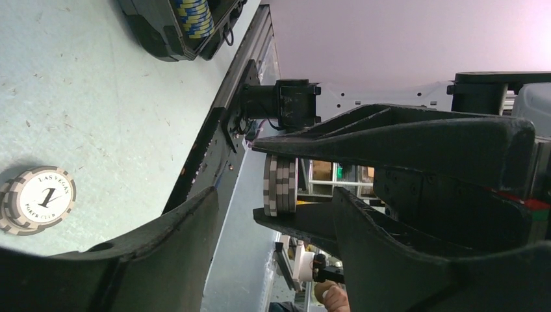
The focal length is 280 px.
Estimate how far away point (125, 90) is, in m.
0.25
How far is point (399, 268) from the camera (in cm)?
6.3
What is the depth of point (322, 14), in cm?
68.7
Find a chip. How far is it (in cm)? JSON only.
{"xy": [41, 196], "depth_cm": 17.3}
